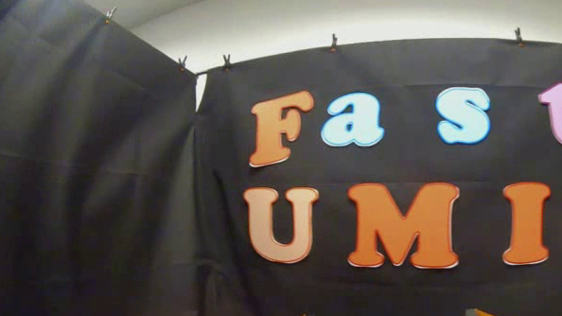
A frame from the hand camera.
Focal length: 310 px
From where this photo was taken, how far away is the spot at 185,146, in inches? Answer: About 52.3 in from the camera.
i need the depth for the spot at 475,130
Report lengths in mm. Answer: I'd say 896 mm.
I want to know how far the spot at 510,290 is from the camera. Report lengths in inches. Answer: 27.0 in.
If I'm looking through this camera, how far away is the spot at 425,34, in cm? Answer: Estimated at 113.5 cm.
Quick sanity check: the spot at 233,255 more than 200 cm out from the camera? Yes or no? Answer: No.
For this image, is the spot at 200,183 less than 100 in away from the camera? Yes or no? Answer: Yes.
